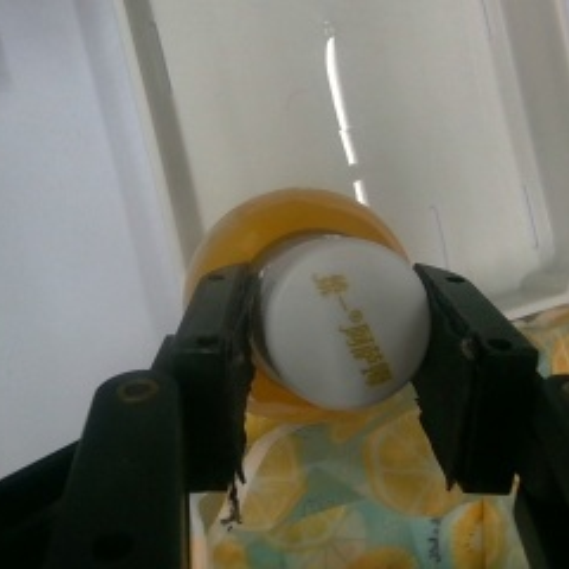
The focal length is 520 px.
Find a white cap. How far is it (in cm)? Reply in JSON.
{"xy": [344, 314], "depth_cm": 9.0}
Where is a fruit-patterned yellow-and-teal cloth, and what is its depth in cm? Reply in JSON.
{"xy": [347, 518], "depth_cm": 25.5}
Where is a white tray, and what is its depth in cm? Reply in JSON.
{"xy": [451, 141], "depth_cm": 26.9}
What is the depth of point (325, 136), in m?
0.258
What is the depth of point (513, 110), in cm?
27.5
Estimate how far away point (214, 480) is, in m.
0.079
